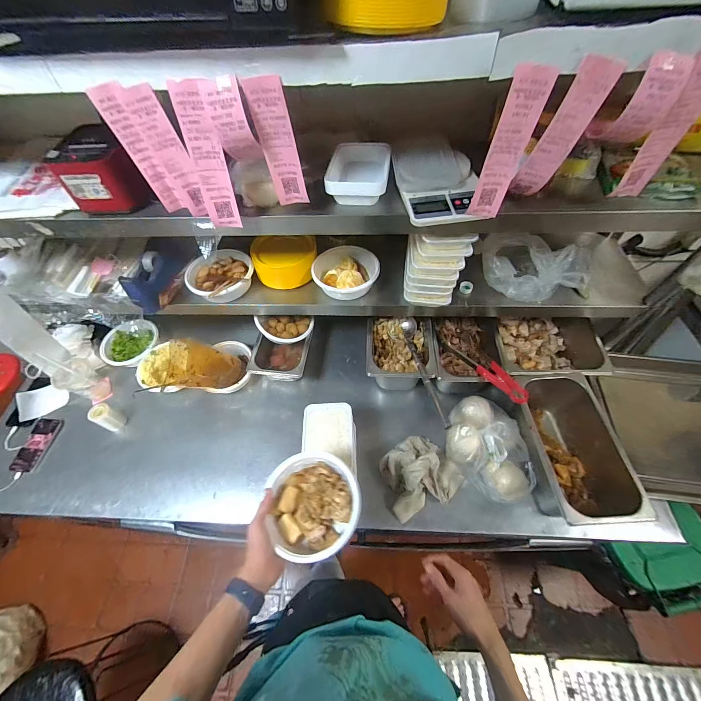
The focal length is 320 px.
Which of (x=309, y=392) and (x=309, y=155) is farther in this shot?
(x=309, y=392)

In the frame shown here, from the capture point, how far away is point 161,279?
2.589 feet

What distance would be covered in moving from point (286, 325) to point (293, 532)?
56.1cm

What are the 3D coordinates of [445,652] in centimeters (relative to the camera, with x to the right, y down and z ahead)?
(36.1, 114.2, 120.0)

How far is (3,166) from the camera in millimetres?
722

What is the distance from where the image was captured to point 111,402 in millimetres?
939

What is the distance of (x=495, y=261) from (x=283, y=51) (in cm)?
59.7

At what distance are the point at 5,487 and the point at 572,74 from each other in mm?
1415

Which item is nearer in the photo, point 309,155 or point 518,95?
point 518,95

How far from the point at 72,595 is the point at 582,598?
7.031 feet

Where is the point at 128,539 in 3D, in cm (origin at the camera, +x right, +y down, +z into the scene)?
(-101.6, 86.6, 144.7)

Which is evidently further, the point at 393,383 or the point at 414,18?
the point at 393,383

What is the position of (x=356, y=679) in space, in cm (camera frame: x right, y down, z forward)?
(0.6, 32.0, 30.8)

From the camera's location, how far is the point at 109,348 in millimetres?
1007

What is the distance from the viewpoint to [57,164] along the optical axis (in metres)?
0.562

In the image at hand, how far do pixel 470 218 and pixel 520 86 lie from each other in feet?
0.600

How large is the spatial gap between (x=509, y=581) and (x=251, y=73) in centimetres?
180.9

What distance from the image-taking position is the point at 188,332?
1.046 meters

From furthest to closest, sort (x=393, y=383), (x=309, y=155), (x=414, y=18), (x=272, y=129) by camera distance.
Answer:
(x=393, y=383), (x=309, y=155), (x=272, y=129), (x=414, y=18)

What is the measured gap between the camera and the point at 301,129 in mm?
745

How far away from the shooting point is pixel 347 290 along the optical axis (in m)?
0.786

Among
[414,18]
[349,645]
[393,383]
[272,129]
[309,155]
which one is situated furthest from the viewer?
[393,383]

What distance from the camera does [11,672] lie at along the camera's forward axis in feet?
3.461
